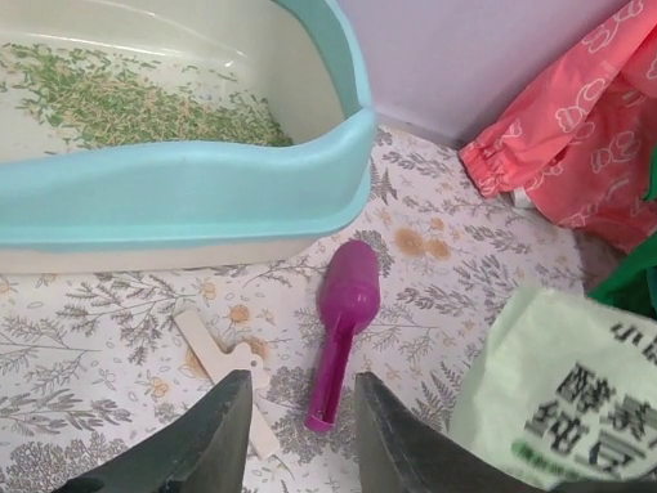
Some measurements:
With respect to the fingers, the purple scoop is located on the right.
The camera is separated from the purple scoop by 0.538 m.
